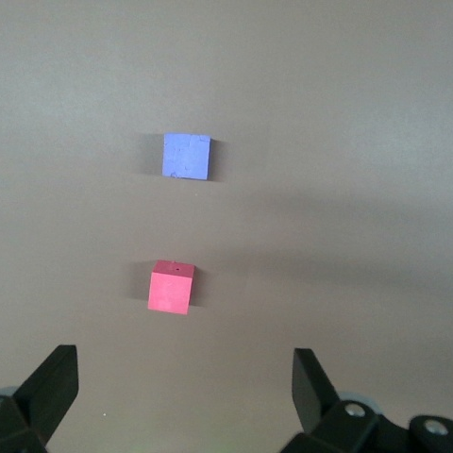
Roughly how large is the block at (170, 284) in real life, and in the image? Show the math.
Real span: about 8.0 cm
Opposite edges: (166, 312), (174, 261)
Span in the image = sqrt((174 - 166)^2 + (312 - 261)^2) = 52 px
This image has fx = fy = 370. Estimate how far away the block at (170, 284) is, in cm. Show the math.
Depth = focal length * real span / span in the image = 370 * 8.0 / 52 = 56.9 cm
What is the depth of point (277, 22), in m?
0.51
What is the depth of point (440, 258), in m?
0.59
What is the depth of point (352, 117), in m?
0.54
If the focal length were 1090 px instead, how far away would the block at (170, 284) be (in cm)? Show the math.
Depth = focal length * real span / span in the image = 1090 * 8.0 / 52 = 167.7 cm
